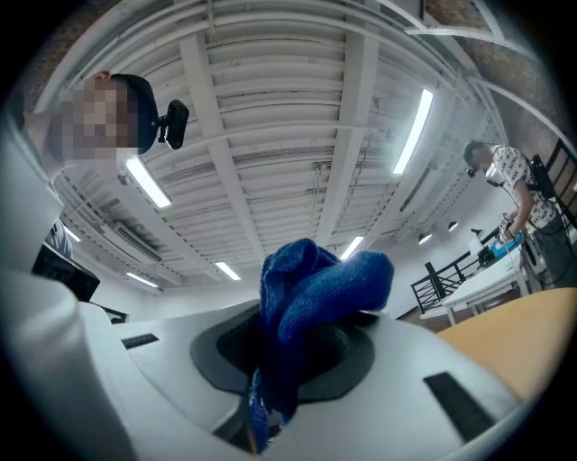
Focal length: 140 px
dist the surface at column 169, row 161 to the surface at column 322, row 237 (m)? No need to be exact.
3.1 meters

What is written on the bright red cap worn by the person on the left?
The cap is dark, not bright red.

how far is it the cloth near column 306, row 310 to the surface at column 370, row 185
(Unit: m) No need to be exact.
3.0 meters

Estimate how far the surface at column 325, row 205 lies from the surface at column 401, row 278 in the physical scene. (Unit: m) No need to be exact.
4.0 meters

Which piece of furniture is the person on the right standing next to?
The person on the right is standing next to a white table.

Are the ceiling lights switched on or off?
The ceiling lights are switched on.

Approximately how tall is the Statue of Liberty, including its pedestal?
The Statue of Liberty is approximately 93 metres tall, including its pedestal.

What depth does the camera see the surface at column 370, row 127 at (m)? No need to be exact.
1.2 meters

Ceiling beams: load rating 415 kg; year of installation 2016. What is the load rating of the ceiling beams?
The load rating of the ceiling beams is 415 kg.

